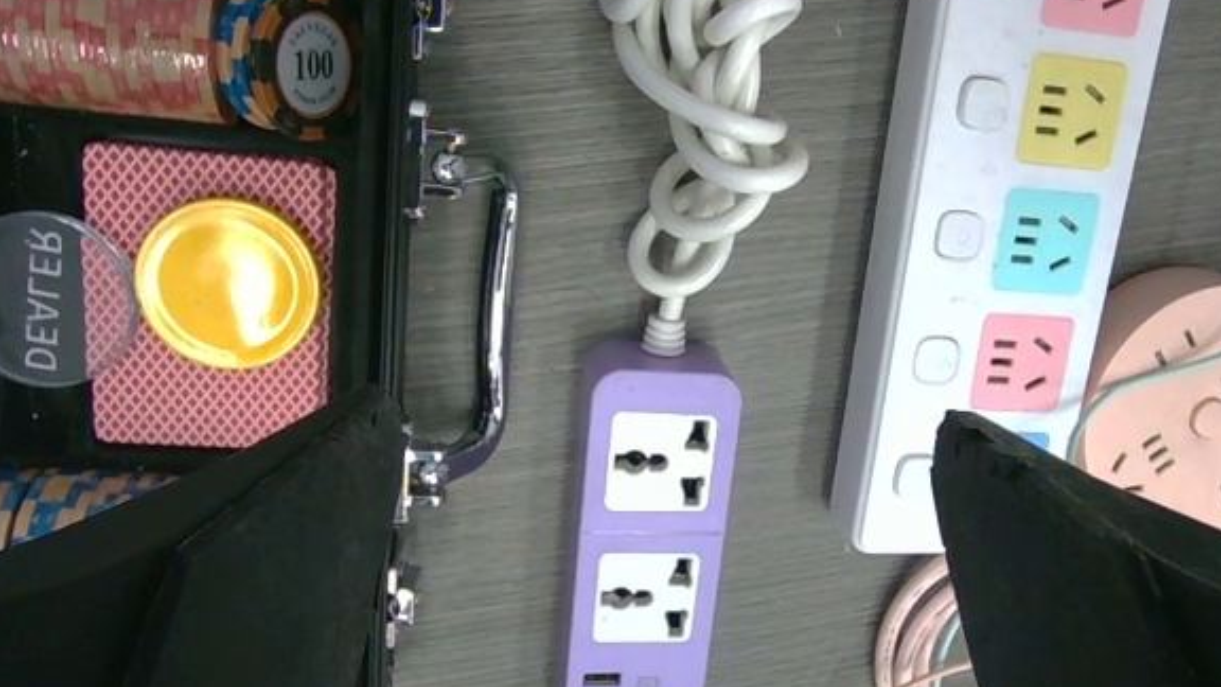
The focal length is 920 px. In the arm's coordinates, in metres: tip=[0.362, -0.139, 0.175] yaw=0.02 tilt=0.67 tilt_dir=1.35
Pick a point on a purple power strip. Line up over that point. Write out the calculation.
Purple power strip: at (660, 397)
Going straight down, the gripper lands at: (588, 256)
Offset right in the picture: about 0.019 m
Offset up in the picture: about -0.040 m
Picture right, in the arm's axes = (cos(yaw), sin(yaw)) = (cos(0.02), sin(0.02)) = (1.000, 0.020)
Picture up, in the arm's axes = (-sin(yaw), cos(yaw)) = (-0.020, 1.000)
Move = offset right * picture right + offset up * picture up = 0.019 * (1.000, 0.020) + (-0.040) * (-0.020, 1.000) = (0.020, -0.040) m
New position = tip + move = (0.362, -0.139) + (0.020, -0.040) = (0.382, -0.179) m
Distance to move = sqrt(0.020^2 + (-0.040)^2) = 0.045 m
Lined up to begin with (within 0.02 m)? 0.045 >= 0.02, so no
